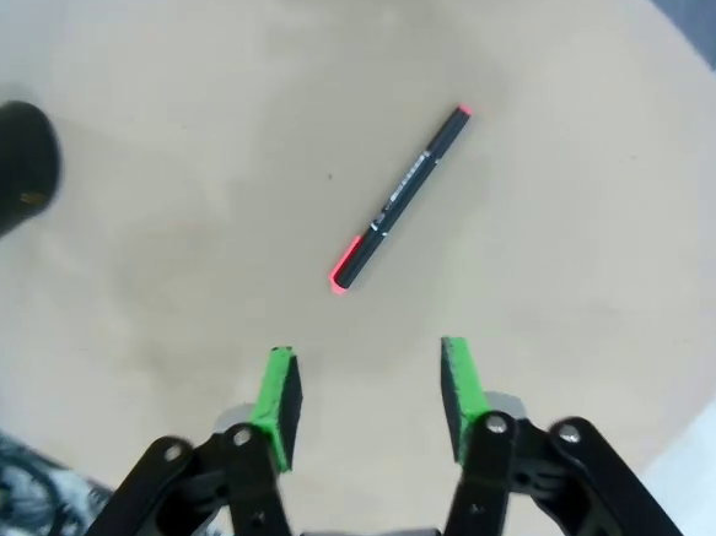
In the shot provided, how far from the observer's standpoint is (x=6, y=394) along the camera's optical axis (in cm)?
31.3

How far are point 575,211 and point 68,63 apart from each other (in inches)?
12.95

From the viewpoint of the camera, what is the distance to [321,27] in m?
0.210

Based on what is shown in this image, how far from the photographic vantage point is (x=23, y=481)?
1.864 ft

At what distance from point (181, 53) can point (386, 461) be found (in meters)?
0.339

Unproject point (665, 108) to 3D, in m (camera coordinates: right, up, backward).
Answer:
(0.203, 0.106, -0.233)

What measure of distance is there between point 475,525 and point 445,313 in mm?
225

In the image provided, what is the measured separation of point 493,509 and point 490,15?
234 mm

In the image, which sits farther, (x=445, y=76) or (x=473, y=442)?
(x=445, y=76)

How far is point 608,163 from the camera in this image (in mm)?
249

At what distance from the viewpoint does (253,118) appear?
0.754 ft

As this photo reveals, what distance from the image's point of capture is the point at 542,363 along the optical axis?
317 mm

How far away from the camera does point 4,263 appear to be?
0.256 meters

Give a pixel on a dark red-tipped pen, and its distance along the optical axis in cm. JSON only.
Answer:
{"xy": [398, 199], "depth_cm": 24.8}

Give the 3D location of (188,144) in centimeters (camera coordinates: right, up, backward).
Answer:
(-9.6, 7.0, -23.3)

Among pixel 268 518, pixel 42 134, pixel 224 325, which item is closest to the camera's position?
pixel 268 518

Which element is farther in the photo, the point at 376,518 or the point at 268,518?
the point at 376,518

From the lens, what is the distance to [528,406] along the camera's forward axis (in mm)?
337
